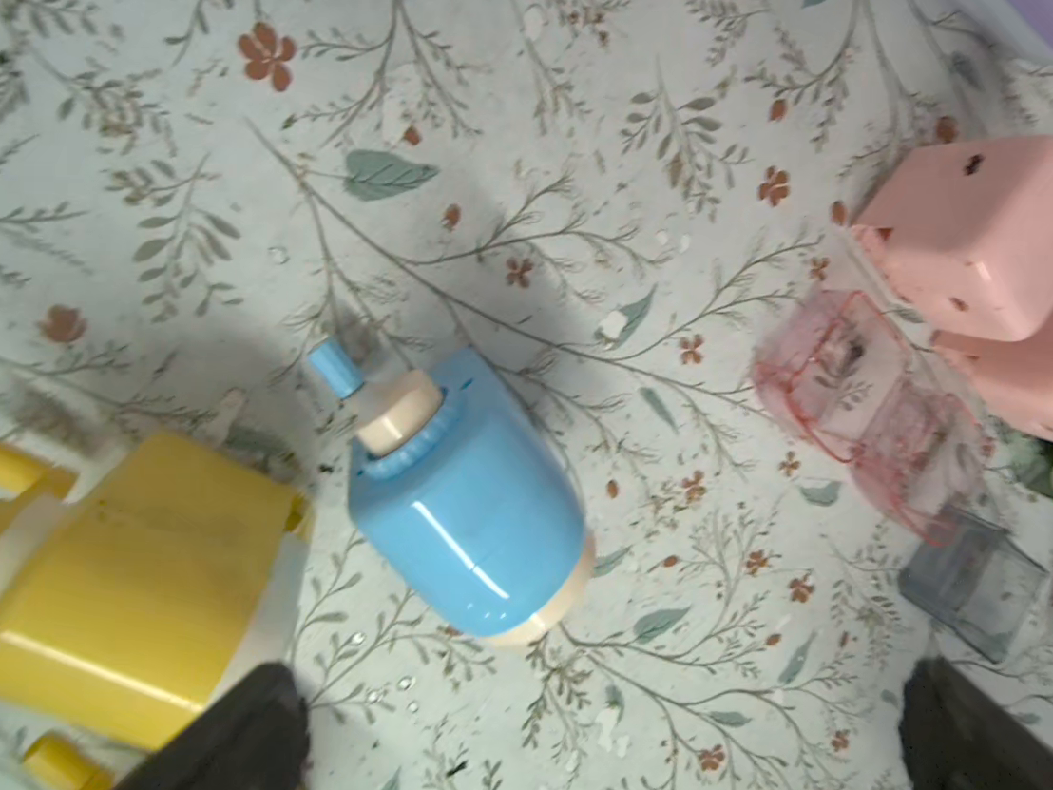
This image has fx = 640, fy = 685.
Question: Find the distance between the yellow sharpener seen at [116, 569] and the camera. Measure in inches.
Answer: Roughly 6.1 in

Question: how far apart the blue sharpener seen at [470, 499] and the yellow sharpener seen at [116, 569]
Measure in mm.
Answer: Roughly 84 mm

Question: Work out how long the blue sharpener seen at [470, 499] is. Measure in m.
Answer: Roughly 0.087 m

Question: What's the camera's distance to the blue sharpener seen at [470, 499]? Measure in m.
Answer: Roughly 0.174 m

